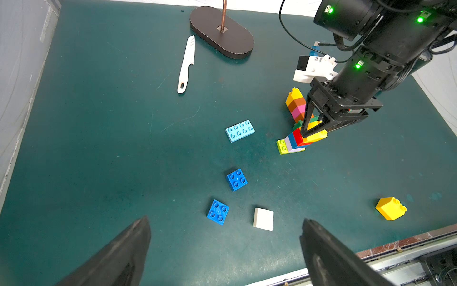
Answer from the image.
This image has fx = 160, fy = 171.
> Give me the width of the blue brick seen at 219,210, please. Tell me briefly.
Around 32 mm, I'd say.
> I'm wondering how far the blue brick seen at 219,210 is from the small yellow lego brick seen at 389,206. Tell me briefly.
I'd say 360 mm.
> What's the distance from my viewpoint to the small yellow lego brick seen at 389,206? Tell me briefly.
Roughly 338 mm.
